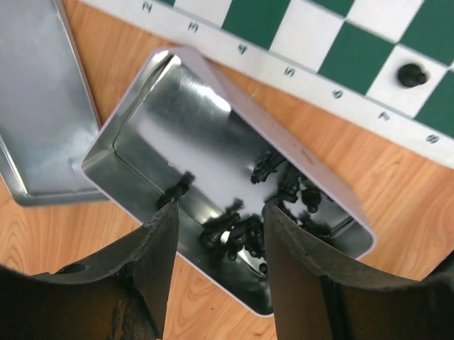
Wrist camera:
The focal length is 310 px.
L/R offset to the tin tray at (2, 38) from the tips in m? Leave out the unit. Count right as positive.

-0.179

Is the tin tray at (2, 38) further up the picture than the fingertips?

yes

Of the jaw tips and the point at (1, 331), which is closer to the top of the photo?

the jaw tips

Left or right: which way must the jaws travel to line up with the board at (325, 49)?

right

